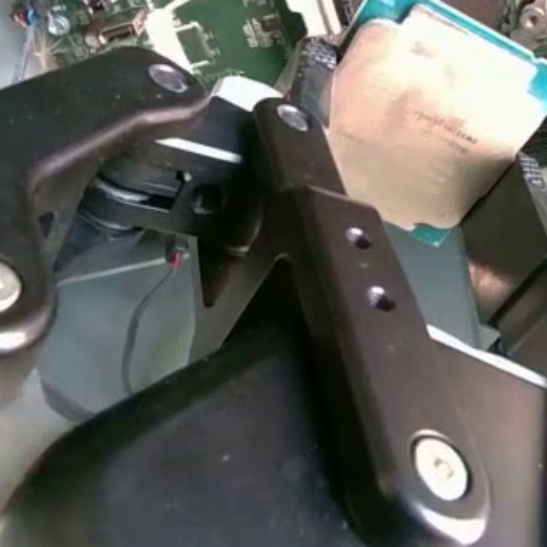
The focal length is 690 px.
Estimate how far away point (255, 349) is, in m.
0.074
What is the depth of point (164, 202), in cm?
10.7
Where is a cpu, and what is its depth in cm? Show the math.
Position in the image: (448, 117)
Edges: (340, 53), (506, 166)
Span in pixels = √((506 − 340)² + (166 − 53)²) = 201 px
Physical span ≈ 4.4 cm
Depth = focal length × physical span / span in pixels = 690 × 4.4 / 201 = 15.1 cm
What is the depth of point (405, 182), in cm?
15.2
